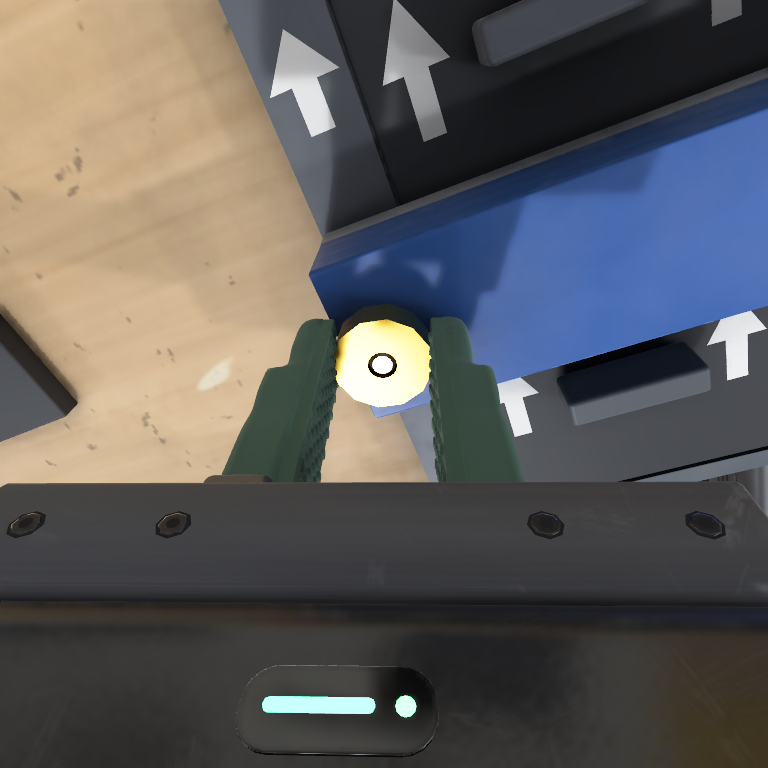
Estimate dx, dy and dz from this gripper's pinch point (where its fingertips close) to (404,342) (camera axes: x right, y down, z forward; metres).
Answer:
(0.006, 0.000, -0.012)

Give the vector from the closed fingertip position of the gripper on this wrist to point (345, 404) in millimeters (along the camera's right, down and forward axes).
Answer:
(-19, 22, 93)

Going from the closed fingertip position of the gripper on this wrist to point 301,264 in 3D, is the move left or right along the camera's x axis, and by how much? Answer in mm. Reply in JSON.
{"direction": "left", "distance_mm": 34}

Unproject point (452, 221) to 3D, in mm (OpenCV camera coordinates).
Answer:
(19, -46, 149)

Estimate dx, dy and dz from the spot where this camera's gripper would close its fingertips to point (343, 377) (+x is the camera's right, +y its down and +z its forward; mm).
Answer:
(-12, 10, -5)

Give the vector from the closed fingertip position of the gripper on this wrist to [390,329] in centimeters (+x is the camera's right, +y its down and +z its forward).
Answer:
(0.2, -0.4, -1.4)

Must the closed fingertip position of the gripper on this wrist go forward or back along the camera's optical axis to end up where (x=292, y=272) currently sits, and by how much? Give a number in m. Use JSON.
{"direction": "forward", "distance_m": 0.058}

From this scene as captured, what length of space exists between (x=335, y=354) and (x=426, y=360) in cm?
2.7

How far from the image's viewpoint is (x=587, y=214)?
0.481 ft

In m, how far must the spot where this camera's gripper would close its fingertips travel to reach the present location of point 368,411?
0.098

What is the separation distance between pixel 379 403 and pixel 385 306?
3.0cm

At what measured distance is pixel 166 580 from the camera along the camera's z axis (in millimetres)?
64

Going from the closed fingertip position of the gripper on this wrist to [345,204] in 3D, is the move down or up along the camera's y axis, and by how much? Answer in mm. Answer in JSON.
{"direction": "up", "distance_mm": 52}

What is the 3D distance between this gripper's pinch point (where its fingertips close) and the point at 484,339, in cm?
3.3

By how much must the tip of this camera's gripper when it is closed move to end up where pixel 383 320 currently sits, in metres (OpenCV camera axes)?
(0.000, -0.006, -0.016)

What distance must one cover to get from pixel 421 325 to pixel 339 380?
30mm

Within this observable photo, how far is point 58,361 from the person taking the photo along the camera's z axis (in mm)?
248

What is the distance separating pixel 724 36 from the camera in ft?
0.518

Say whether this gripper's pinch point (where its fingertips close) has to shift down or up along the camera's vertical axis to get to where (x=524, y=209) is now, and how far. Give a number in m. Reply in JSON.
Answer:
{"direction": "up", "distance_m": 0.037}

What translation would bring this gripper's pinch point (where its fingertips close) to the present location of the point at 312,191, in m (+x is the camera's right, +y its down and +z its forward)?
(-0.025, -0.056, 0.021)
